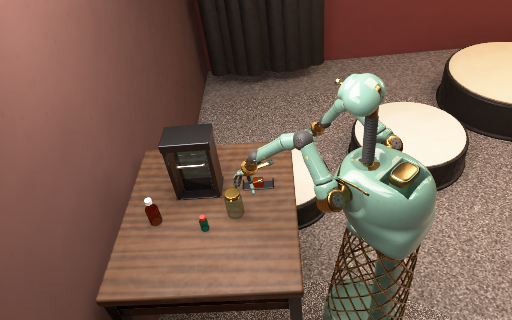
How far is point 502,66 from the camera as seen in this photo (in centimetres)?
341.7

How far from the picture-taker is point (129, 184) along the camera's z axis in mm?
2089

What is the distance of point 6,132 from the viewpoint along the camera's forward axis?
3.930 feet

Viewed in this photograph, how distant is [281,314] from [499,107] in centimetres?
227.4

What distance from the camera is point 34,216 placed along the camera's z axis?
1.30 meters

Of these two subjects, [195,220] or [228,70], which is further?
[228,70]

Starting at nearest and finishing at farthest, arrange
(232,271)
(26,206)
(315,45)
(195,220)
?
(26,206)
(232,271)
(195,220)
(315,45)

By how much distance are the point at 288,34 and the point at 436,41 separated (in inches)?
67.71

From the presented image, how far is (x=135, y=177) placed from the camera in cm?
217.8

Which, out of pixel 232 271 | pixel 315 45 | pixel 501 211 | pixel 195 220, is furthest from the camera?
pixel 315 45

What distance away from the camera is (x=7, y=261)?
3.814 feet

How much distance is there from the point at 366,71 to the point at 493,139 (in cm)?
145.1

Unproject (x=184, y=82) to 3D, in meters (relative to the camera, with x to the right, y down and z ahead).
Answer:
(-0.609, -0.660, 3.425)

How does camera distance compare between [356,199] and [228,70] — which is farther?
[228,70]

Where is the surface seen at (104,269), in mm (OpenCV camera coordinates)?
(-658, 476, 1748)

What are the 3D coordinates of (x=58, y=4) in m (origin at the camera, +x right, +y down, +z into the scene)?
(-0.753, -0.593, 1.535)

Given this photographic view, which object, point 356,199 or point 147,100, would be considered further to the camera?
point 147,100

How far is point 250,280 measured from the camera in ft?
5.02

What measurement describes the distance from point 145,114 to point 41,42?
101.3 cm

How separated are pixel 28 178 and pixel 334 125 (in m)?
2.72

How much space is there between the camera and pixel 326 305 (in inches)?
82.43

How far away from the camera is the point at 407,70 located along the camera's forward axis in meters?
4.13

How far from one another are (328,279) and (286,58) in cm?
227.7
